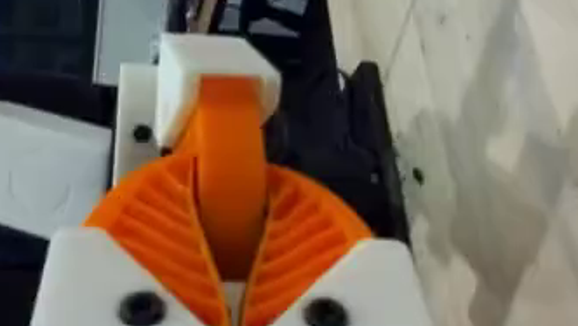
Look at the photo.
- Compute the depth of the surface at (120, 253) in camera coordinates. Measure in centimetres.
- 15.3 centimetres
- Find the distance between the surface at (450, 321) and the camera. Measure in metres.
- 0.382 metres
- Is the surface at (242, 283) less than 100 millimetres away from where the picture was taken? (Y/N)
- N
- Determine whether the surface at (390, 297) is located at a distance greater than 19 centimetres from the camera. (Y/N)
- N
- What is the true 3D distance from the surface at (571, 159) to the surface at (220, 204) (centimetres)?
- 18.8 centimetres
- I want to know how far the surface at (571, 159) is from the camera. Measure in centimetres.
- 29.5 centimetres
